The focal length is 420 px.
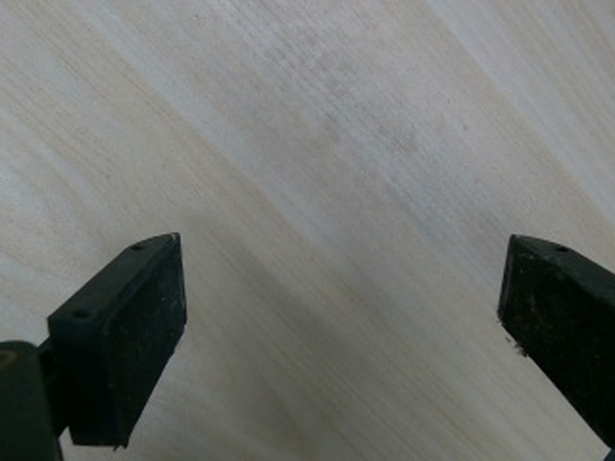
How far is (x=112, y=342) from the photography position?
0.06 meters

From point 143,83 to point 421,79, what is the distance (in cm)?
8.1

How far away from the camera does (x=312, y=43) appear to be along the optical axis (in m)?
0.12

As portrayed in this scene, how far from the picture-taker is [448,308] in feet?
0.43

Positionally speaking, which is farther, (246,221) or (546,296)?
(246,221)

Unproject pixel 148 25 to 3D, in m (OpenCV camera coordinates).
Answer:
(-0.043, -0.055, 0.111)

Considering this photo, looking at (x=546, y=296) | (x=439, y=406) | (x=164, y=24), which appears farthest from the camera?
(x=439, y=406)

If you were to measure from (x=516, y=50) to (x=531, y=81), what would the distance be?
1.1 cm

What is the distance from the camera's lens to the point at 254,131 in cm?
11.8

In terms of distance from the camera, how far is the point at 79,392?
63 mm

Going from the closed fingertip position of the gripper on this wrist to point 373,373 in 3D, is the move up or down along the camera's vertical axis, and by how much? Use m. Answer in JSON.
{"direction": "down", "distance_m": 0.038}

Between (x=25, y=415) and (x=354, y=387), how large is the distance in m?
0.10

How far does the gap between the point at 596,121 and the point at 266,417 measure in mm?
144

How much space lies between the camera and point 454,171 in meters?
0.13

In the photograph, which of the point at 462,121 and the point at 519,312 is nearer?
the point at 519,312

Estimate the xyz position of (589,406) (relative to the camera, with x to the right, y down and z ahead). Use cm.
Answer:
(4.7, 2.9, 6.9)

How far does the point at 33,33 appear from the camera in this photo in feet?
0.35

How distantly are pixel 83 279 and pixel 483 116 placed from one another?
0.417ft

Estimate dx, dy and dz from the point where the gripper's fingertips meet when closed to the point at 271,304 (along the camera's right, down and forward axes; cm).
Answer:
(-1.9, 1.5, 0.9)

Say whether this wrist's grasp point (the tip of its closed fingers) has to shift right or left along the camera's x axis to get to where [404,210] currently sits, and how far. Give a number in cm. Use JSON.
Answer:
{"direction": "right", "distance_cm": 2.1}

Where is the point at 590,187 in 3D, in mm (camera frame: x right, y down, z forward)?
(96, -15, 140)

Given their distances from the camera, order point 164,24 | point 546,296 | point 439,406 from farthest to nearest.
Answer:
point 439,406 > point 164,24 > point 546,296

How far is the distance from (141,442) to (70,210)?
6.7cm

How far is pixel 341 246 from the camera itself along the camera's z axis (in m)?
0.12

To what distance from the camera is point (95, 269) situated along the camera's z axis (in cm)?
11.2

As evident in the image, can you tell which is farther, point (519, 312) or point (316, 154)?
point (316, 154)

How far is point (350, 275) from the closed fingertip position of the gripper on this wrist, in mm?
16
